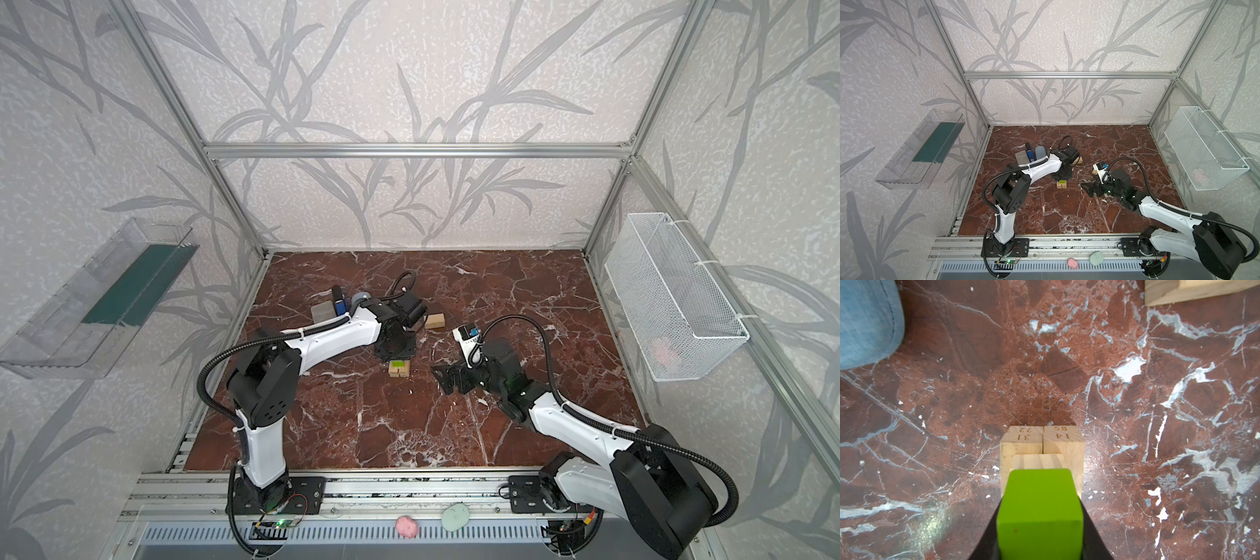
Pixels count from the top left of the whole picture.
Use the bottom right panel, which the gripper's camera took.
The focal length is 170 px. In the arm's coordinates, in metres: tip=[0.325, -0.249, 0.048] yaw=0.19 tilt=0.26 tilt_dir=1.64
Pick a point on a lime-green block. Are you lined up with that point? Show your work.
Lime-green block: at (1040, 493)
Where the gripper would land: (1042, 466)
Error right in the picture: about -0.002 m
Error up in the picture: about 0.025 m (measured in the arm's xy plane; from this camera angle, the point appears below the landing spot)
Picture right, in the arm's axes = (cos(yaw), sin(yaw)) = (cos(0.19), sin(0.19)) = (0.982, 0.189)
Picture up, in the arm's axes = (-sin(yaw), cos(yaw)) = (-0.189, 0.982)
Move = error right * picture right + error up * picture up = -0.002 * (0.982, 0.189) + 0.025 * (-0.189, 0.982) = (-0.007, 0.024) m
New position = tip + move = (0.325, -0.249) + (-0.007, 0.024) = (0.318, -0.225) m
Distance to move = sqrt((-0.007)^2 + 0.024^2) = 0.025 m
Lined up (within 0.02 m)? 0.025 >= 0.02, so no
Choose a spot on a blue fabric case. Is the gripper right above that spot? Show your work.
Blue fabric case: at (850, 312)
Where the gripper would land: (1042, 466)
Error right in the picture: about -0.089 m
Error up in the picture: about 0.093 m
Picture right, in the arm's axes = (cos(yaw), sin(yaw)) = (cos(0.19), sin(0.19)) = (0.982, 0.189)
Picture up, in the arm's axes = (-sin(yaw), cos(yaw)) = (-0.189, 0.982)
Move = error right * picture right + error up * picture up = -0.089 * (0.982, 0.189) + 0.093 * (-0.189, 0.982) = (-0.105, 0.075) m
New position = tip + move = (0.325, -0.249) + (-0.105, 0.075) = (0.220, -0.174) m
Distance to move = sqrt((-0.105)^2 + 0.075^2) = 0.129 m
Lined up (within 0.02 m)? 0.129 >= 0.02, so no
